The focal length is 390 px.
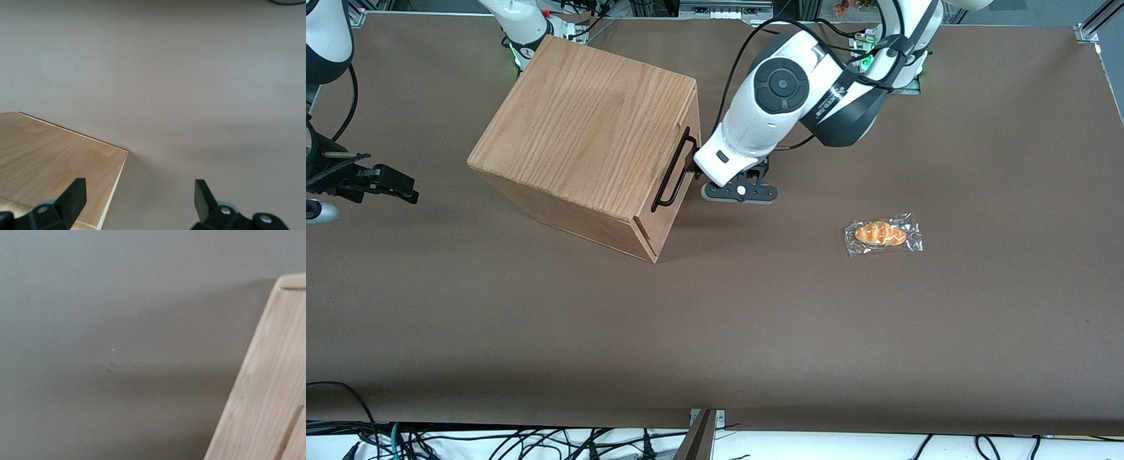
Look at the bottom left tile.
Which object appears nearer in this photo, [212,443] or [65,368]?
[65,368]

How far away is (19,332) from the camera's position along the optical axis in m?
0.401

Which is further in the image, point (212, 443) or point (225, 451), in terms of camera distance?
point (212, 443)

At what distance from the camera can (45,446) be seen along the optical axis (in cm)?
42.0

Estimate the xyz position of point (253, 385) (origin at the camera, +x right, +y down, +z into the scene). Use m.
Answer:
(0.101, 0.041, 0.385)

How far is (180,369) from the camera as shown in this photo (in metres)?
0.426

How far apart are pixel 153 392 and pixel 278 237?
0.703 feet

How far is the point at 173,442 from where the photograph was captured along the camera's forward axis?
0.437 metres

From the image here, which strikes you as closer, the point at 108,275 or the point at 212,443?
the point at 108,275

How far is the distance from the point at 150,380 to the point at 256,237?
0.620ft

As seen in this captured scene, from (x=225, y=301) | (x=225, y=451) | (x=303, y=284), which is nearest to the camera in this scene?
(x=303, y=284)

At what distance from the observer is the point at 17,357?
40.4cm

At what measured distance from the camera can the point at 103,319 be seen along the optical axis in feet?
1.340

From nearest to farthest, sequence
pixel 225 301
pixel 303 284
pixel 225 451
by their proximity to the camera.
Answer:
pixel 303 284, pixel 225 451, pixel 225 301

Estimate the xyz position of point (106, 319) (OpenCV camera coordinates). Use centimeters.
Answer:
(-4.5, -2.5, 40.9)

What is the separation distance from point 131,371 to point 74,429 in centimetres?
8.6

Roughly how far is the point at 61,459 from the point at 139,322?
0.557ft

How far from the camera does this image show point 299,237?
0.422 metres

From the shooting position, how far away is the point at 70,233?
15.51 inches

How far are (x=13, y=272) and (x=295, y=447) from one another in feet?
0.983

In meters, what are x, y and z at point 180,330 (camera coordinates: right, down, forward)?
(0.030, -0.015, 0.420)

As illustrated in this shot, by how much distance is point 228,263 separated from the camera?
1.366 feet

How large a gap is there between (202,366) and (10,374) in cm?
19.8
